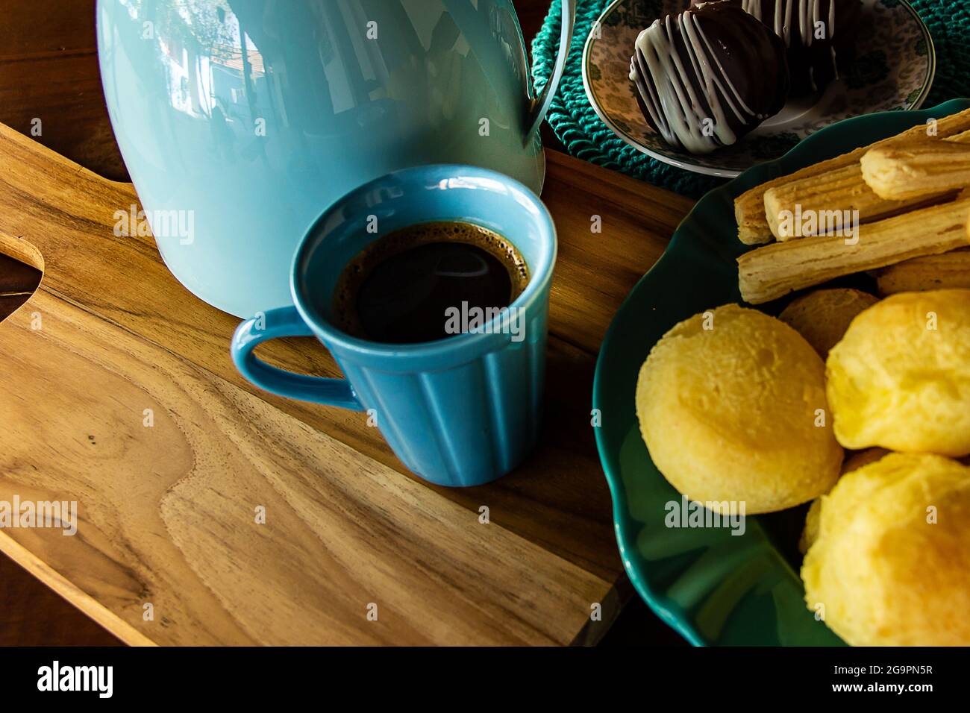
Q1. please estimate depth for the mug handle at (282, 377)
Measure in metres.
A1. 0.357 metres

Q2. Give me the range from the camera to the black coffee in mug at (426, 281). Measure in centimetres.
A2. 35.4 centimetres

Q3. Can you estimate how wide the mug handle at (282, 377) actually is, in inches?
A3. 0.9 inches

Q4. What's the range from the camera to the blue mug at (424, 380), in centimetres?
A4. 31.9 centimetres

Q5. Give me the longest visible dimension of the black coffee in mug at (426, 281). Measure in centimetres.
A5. 6.2 centimetres

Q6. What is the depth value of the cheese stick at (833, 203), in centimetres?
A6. 36.7 centimetres

